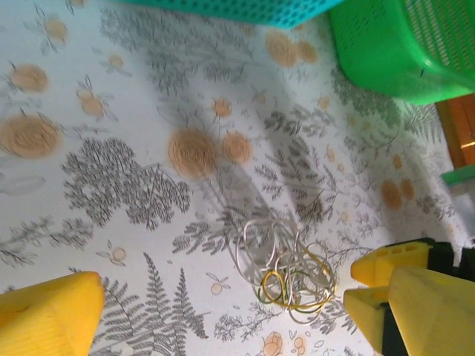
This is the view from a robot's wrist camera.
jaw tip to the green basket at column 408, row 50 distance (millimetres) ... 288
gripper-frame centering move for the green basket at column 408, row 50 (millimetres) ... right 159 / up 63
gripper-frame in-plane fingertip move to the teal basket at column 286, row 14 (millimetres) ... right 43 / up 94
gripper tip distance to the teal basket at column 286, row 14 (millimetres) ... 280
